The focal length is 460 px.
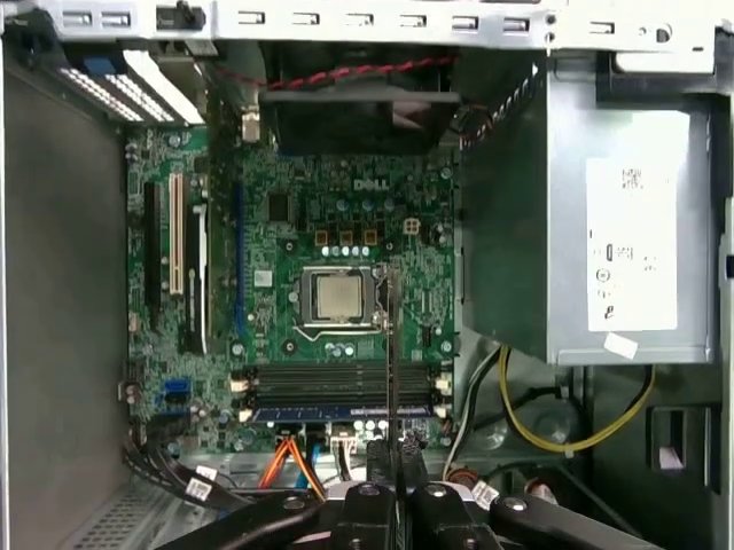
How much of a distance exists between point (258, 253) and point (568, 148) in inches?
8.78

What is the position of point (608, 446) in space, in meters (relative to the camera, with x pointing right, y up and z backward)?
(0.174, -0.118, -0.322)

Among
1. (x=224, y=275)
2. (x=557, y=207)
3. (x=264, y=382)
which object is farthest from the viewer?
(x=264, y=382)

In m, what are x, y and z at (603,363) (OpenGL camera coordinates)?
(0.110, -0.038, -0.209)

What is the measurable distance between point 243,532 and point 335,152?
0.24 metres

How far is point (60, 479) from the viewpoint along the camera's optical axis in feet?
0.85

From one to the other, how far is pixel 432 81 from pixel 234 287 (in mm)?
194

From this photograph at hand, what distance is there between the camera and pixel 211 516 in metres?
0.29

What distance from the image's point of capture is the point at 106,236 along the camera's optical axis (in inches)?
12.32

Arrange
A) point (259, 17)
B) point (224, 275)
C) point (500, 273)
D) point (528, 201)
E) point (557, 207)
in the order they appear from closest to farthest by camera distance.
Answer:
point (259, 17) → point (557, 207) → point (528, 201) → point (500, 273) → point (224, 275)

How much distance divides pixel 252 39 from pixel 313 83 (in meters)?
0.03

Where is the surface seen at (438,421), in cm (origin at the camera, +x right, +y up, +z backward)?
(5.6, -10.7, -34.8)

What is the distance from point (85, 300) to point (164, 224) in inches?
3.12

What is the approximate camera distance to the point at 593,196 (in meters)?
0.21

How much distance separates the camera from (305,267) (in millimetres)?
340

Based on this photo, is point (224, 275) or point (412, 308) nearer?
point (224, 275)

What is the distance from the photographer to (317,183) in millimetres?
344

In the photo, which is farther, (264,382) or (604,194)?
(264,382)

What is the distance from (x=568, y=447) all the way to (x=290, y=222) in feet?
0.80

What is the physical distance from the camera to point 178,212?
1.056 feet

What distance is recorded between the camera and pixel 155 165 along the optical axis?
1.104 ft

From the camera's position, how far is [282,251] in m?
0.34

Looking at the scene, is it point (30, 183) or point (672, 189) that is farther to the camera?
point (30, 183)
